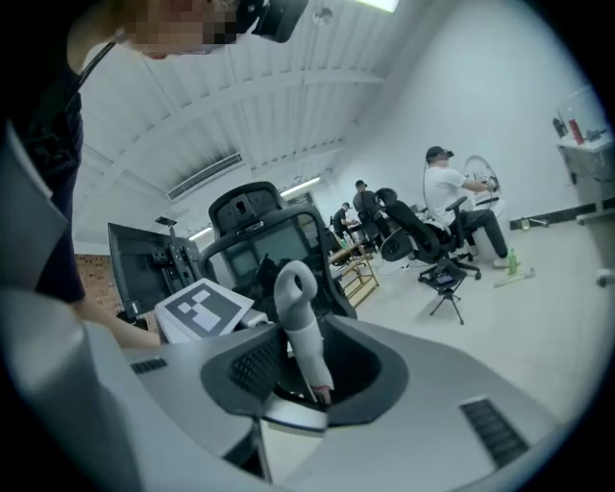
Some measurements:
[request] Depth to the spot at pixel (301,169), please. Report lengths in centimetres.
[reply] The depth is 361.1 cm.
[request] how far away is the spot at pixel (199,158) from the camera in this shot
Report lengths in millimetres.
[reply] It's roughly 1750 mm from the lens.
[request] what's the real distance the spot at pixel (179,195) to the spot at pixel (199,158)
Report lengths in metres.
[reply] Straight line: 0.676 m.
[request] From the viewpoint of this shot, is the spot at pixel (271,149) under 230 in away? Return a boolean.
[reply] true
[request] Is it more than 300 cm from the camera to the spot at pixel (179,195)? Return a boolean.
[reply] false
